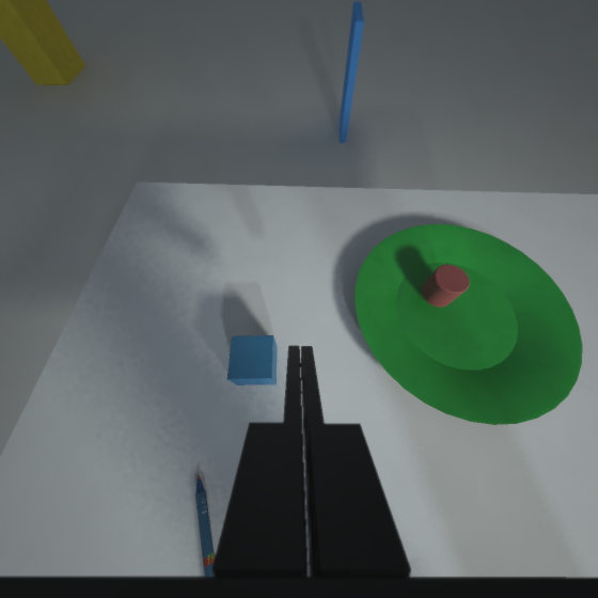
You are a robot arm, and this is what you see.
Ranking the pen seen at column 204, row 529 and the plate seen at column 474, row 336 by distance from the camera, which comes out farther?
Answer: The plate.
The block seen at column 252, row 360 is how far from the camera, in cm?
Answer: 20 cm.
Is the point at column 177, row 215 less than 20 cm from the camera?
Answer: No.
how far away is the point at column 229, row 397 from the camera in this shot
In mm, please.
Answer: 224 mm.
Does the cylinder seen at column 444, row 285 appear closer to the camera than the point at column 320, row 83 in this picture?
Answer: Yes.
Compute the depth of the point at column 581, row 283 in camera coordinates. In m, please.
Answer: 0.27 m.
